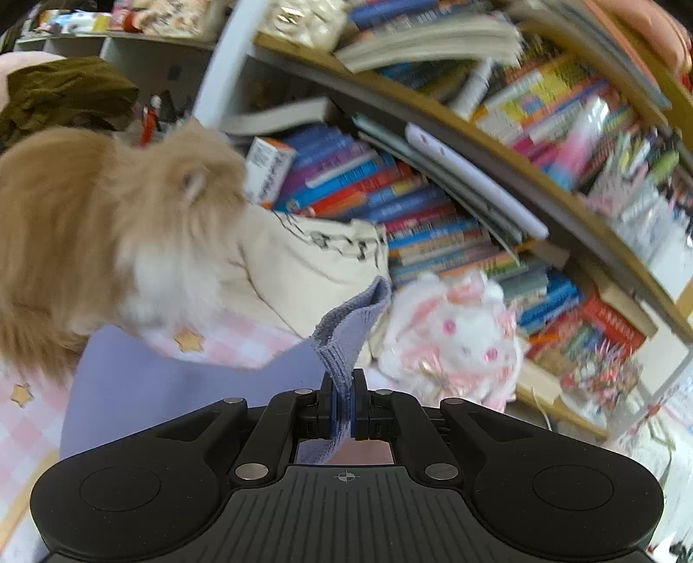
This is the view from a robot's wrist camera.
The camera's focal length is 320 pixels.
nearer of the books @ (535, 92) and the cat @ (108, 225) = cat
depth at pixel (228, 106) (metres) = 0.382
pixel (234, 56) distance from the books @ (535, 92) (metres) = 0.420
pixel (141, 329) distance from viewpoint (metres) = 0.285
pixel (373, 62) camera range (metres) = 0.281
pixel (222, 318) distance from viewpoint (metres) = 0.369
pixel (623, 240) camera distance (metres) = 0.311
